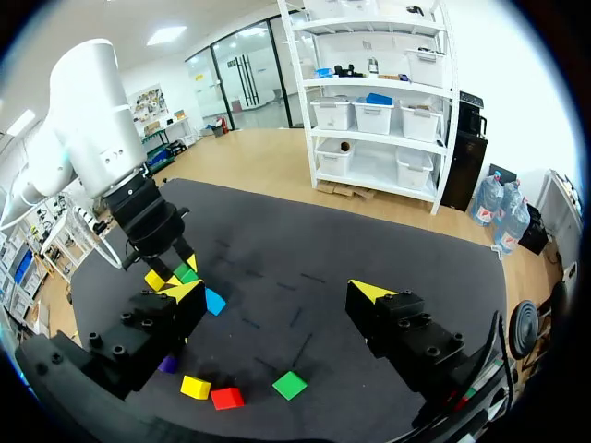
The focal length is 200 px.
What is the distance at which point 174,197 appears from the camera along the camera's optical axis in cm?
64.0

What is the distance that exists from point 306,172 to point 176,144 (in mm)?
2904

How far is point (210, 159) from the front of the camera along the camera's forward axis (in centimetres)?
296.1

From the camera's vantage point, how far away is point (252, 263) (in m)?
0.364

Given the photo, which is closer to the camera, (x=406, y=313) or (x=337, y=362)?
(x=406, y=313)

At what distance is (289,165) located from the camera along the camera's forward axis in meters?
2.262

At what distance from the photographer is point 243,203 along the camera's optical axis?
0.522 m

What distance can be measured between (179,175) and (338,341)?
3115 mm

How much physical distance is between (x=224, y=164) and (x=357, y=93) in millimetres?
1986

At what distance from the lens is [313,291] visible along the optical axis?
0.298 metres

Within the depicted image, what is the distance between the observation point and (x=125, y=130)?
14.5 centimetres

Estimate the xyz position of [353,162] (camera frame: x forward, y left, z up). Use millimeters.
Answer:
(1701, -660, 485)

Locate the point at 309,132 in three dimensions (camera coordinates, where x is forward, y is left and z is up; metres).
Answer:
(1.456, -0.218, 0.658)

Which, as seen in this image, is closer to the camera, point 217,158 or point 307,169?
point 307,169

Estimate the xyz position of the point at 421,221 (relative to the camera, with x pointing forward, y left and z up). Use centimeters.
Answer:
(123.6, -107.7, -4.9)

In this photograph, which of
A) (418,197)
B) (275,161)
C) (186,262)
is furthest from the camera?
(275,161)

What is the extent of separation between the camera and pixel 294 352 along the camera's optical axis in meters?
0.225

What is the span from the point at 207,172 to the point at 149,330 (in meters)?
2.796

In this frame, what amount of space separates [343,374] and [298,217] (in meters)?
0.331

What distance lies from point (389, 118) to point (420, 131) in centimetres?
24.4

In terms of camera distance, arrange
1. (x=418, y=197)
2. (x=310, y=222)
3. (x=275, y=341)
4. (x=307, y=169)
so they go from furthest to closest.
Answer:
(x=307, y=169)
(x=418, y=197)
(x=310, y=222)
(x=275, y=341)

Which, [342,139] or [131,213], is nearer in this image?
[131,213]

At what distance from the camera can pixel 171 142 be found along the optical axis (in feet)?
11.224
